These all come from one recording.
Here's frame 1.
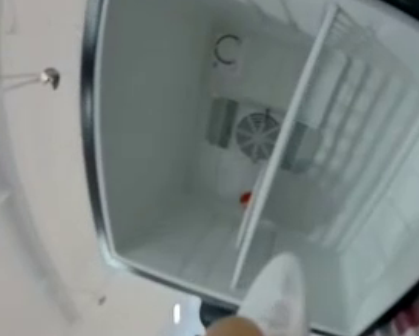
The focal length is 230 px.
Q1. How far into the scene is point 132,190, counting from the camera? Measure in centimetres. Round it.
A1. 36 cm.

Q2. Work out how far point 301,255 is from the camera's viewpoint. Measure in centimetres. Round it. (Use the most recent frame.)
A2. 39 cm.

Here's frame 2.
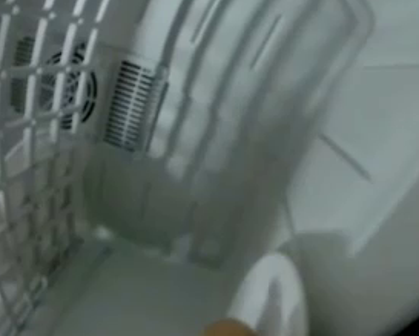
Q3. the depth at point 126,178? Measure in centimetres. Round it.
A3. Approximately 28 cm.

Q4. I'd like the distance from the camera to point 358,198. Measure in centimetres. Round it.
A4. Approximately 9 cm.

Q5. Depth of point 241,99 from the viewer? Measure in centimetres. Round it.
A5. I'd say 23 cm.

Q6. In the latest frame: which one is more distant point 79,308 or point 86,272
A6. Point 86,272 is deeper.

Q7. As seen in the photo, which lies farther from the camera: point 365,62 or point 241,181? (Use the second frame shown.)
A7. That's point 241,181.

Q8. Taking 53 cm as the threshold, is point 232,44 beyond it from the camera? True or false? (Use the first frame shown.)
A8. False.

